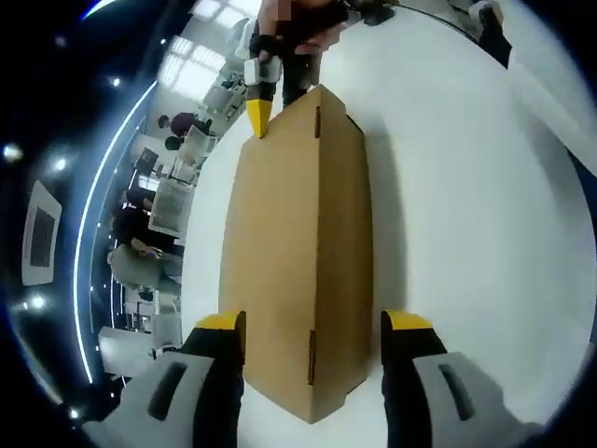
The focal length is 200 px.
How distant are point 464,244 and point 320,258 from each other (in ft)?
0.405

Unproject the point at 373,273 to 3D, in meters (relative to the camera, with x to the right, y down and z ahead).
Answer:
(0.062, 0.047, 0.180)

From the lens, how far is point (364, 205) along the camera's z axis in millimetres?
183

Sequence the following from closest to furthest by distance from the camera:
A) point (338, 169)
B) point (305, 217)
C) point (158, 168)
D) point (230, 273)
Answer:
point (305, 217) < point (338, 169) < point (230, 273) < point (158, 168)

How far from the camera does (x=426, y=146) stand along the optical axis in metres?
0.166

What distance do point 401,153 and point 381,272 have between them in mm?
127

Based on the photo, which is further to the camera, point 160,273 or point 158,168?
point 158,168

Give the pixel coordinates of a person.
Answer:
(294, 37)

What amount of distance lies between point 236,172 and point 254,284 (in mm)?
157

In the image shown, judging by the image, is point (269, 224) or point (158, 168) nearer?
point (269, 224)

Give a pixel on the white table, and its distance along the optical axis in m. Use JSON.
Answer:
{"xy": [466, 234], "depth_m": 0.126}

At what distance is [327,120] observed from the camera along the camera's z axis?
152 mm

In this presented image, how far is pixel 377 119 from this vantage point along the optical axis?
0.217 m

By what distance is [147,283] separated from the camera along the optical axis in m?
1.741

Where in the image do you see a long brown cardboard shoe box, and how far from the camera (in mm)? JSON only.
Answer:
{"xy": [294, 242], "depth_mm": 131}

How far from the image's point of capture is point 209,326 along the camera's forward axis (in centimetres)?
8.3

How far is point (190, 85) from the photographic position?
3.201 metres

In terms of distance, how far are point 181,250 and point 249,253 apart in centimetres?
202.1

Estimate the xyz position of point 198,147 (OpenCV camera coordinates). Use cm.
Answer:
(-167.5, -117.7, 241.2)

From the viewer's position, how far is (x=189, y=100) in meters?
3.488
